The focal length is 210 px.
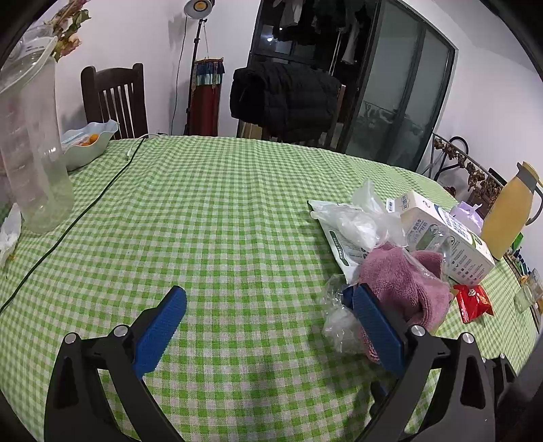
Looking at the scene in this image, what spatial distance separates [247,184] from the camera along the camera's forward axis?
0.333m

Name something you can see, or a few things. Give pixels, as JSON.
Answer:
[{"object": "pale bowl", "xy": [90, 143]}, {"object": "crumpled clear plastic wrap", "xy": [339, 316]}, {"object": "tall clear pitcher", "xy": [31, 150]}, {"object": "clear plastic bag", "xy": [360, 221]}]

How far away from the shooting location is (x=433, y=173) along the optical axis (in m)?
2.203

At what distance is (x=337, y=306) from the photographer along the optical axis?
16.8 centimetres

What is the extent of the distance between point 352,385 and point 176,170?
1.274 ft

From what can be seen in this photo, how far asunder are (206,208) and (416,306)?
0.260 metres

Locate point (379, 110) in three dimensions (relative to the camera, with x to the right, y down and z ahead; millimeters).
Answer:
(1178, -1260, 1743)

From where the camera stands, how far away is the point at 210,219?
0.255 m

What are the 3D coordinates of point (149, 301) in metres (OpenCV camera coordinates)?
(-0.109, 0.066, 0.159)

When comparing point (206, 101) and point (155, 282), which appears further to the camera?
point (206, 101)

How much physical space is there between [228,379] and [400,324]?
0.416 ft

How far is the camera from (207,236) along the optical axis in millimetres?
234

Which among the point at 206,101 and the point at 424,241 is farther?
the point at 206,101

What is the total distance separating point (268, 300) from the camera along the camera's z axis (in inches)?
7.38

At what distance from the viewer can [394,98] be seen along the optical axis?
1.629 meters

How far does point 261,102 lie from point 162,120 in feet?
3.084

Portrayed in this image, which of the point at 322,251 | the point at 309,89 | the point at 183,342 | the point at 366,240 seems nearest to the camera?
the point at 183,342

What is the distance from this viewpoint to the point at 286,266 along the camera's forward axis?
0.223 metres
